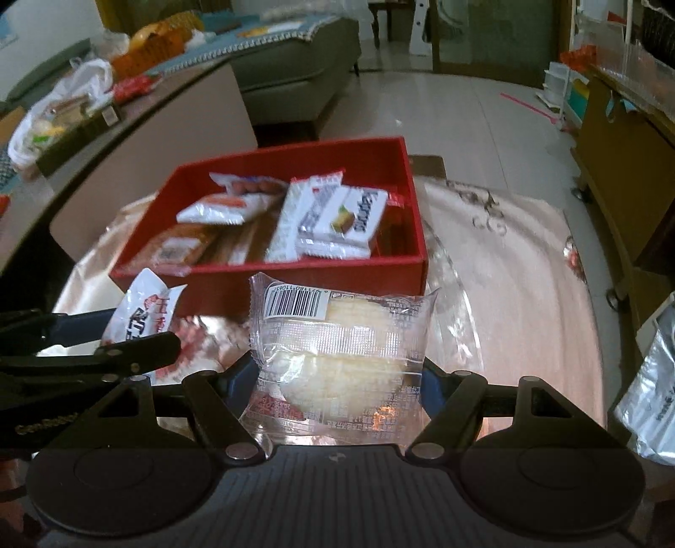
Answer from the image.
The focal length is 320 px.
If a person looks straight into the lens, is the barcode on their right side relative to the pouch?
No
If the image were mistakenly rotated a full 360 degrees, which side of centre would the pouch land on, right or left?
Left
